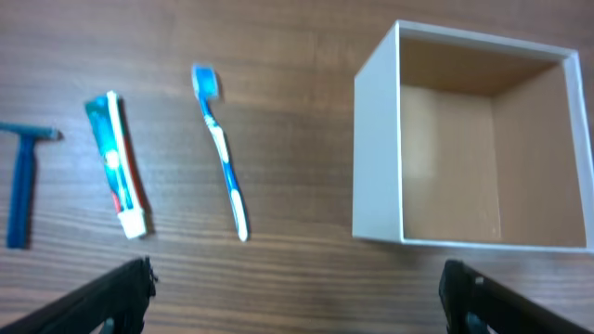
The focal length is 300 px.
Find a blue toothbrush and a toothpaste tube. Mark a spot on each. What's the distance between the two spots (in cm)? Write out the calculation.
Blue toothbrush: at (205, 83), depth ≈ 31.5 cm
Toothpaste tube: at (102, 108), depth ≈ 29.3 cm
Offset in the image plane ≈ 9.9 cm
Depth offset = 31.5 − 29.3 = 2.2 cm
Distance = √(offset in the image plane² + depth offset²) = √(9.9² + 2.2²) = 10.1 cm
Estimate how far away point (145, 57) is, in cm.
31.8
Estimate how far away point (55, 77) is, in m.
0.30
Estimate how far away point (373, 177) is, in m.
0.28
